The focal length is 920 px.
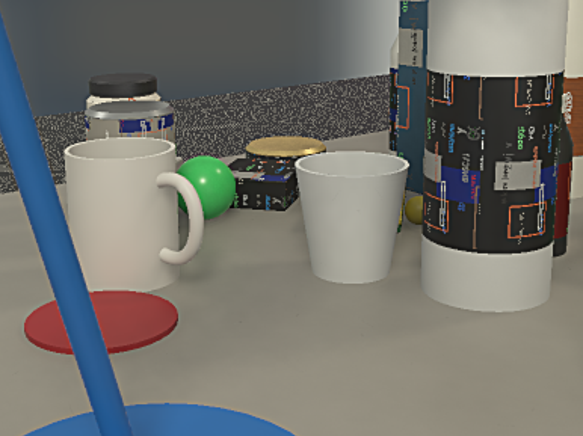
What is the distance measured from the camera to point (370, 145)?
112.9 centimetres

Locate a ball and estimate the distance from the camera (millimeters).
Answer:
(209, 184), 796 millimeters

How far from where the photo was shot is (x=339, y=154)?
0.710 meters

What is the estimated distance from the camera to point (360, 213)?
0.646 metres

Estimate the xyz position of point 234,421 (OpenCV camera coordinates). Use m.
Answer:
(-0.027, 0.096, 0.440)

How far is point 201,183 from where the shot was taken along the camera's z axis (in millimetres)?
795

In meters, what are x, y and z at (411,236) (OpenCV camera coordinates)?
(0.100, 0.015, 0.778)

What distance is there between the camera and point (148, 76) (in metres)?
0.834

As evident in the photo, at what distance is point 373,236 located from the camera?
657 mm

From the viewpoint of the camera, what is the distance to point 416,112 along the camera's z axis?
2.924 ft

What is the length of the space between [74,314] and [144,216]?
31.3 centimetres

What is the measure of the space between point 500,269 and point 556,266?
0.113m

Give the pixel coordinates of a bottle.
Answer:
[494, 98]

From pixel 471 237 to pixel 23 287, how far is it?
0.318 meters

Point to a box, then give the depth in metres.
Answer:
(265, 184), 0.848 metres

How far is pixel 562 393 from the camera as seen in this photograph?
50.9cm
